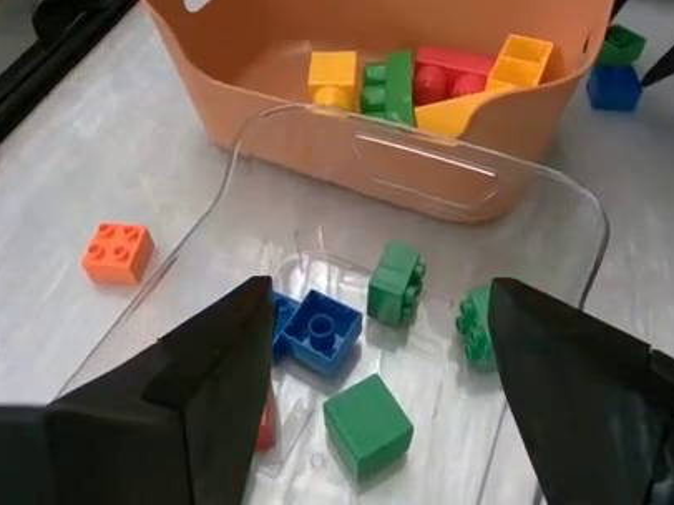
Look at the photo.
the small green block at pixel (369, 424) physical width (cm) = 3
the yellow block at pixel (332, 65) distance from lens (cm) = 37
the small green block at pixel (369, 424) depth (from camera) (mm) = 236
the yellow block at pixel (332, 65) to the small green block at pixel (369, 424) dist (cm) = 24
